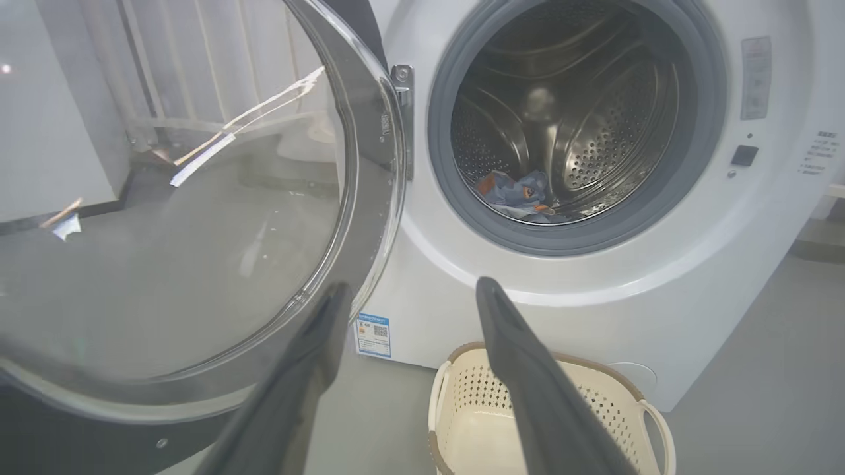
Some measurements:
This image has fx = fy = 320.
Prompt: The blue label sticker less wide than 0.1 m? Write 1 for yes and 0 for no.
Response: 1

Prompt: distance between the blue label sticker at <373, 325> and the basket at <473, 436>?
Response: Around 0.263 m.

